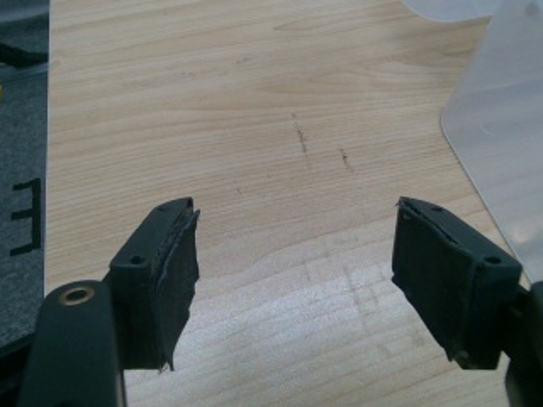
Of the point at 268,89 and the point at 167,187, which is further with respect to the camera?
the point at 268,89

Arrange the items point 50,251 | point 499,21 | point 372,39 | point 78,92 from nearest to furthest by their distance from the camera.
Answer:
point 499,21
point 50,251
point 78,92
point 372,39

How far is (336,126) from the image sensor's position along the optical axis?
22.4 cm

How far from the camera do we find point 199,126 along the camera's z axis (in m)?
0.225

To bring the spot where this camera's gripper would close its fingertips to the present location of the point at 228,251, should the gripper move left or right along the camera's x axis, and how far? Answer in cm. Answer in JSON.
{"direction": "left", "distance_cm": 2.7}

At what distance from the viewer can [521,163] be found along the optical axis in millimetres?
174

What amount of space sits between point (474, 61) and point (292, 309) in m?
0.152

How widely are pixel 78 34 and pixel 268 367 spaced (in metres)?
0.262

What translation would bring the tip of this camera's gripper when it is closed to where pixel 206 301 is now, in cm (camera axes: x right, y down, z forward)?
(-3.6, 4.0, 6.2)

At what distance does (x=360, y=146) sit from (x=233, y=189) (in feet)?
0.257

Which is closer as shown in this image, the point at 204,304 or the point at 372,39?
the point at 204,304

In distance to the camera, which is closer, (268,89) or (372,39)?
(268,89)

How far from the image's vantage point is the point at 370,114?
0.749 ft

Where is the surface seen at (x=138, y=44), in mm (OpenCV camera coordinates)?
(-95, -113, 258)

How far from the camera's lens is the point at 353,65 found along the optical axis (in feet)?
0.812

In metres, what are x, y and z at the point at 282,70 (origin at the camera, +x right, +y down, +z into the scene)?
(0.007, -0.089, 0.246)

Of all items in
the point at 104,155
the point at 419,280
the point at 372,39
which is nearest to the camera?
the point at 419,280

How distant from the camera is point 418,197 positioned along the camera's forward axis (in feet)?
0.661

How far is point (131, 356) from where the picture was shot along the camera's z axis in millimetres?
73

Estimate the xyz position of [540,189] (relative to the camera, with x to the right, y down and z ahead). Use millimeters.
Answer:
(121, -6, 170)

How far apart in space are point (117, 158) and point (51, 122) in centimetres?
5.6

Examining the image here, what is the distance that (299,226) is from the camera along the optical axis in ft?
0.635

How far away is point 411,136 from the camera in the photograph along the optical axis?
0.723ft

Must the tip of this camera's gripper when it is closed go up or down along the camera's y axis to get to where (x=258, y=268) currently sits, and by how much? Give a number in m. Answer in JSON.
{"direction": "down", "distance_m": 0.025}

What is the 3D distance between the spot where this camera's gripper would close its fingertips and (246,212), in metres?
0.086

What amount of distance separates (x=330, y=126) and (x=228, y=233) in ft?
0.298

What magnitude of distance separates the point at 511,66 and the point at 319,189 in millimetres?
102
